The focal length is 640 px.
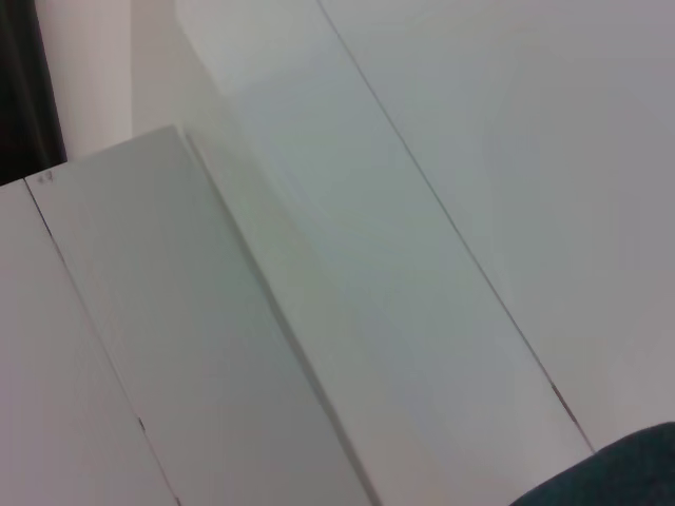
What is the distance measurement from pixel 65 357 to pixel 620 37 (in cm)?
127.7

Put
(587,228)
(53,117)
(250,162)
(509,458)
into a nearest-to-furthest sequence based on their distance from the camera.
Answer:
(587,228) → (509,458) → (250,162) → (53,117)

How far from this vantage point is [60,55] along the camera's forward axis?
2.496 meters

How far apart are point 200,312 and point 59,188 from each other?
44.5cm

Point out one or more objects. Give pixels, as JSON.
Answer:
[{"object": "bag", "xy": [622, 474]}]

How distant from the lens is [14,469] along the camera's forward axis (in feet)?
4.281

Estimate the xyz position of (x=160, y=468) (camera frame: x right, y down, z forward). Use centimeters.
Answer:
(-38.0, 44.0, 133.1)

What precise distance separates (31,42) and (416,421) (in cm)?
265.4

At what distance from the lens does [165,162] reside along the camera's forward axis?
153.1 centimetres

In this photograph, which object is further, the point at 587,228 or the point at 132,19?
the point at 132,19

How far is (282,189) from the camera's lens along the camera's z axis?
1047 millimetres

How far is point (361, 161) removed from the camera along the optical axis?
805 millimetres

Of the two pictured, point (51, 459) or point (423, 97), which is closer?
point (423, 97)

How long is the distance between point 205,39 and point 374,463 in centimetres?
84.3

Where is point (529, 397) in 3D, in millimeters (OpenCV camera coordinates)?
(204, 157, 708)

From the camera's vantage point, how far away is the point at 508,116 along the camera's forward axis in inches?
22.20

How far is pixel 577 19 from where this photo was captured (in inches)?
18.45

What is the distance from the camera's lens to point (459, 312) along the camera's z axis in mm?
755
